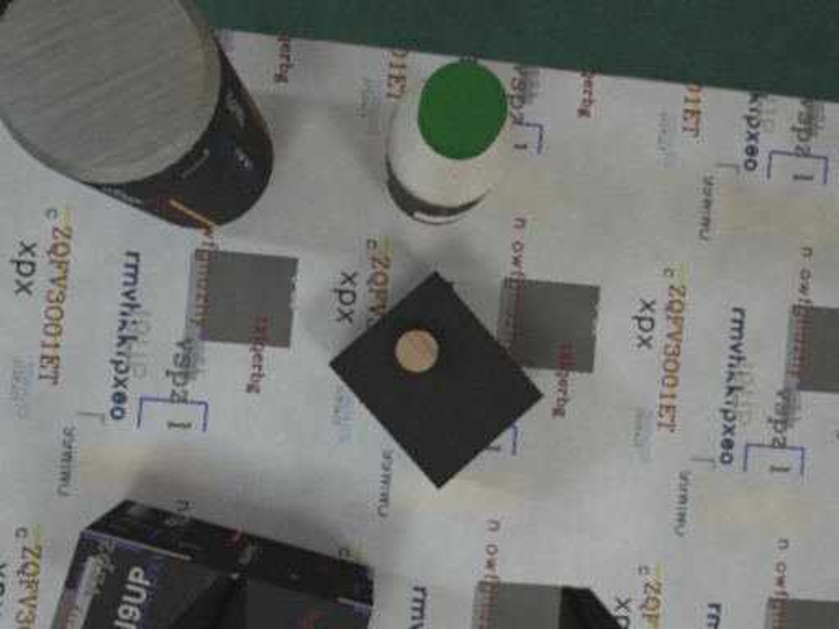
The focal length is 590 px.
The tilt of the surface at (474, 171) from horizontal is 61 degrees.
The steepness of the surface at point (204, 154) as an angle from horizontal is 90 degrees.
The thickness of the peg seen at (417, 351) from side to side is 1.9 centimeters.
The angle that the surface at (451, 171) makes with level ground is 61 degrees.
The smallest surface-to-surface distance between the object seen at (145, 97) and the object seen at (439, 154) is 5.7 centimeters.
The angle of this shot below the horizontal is 86 degrees.
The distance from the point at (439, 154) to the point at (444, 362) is 10.4 centimeters.
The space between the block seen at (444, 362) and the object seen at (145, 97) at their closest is 8.4 centimeters.
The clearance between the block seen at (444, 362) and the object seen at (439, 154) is 2.4 centimeters.
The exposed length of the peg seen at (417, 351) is 0.8 centimeters.
